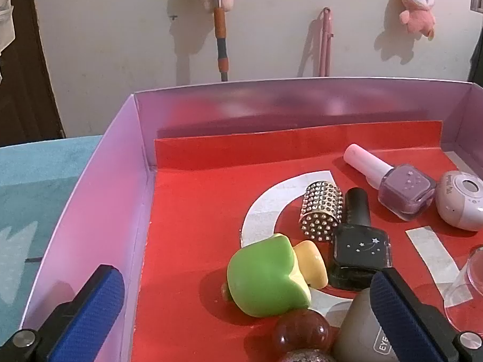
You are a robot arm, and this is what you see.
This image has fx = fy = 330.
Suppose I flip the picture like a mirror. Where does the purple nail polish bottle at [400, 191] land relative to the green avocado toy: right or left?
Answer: left
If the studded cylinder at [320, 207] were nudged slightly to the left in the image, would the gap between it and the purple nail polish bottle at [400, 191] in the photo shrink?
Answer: no
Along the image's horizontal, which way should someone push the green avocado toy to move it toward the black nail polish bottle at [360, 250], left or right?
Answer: right
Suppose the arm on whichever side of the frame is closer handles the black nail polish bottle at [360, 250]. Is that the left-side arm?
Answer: no
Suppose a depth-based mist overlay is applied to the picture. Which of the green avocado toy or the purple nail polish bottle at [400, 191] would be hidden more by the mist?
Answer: the purple nail polish bottle
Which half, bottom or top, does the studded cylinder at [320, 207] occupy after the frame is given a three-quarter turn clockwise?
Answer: top
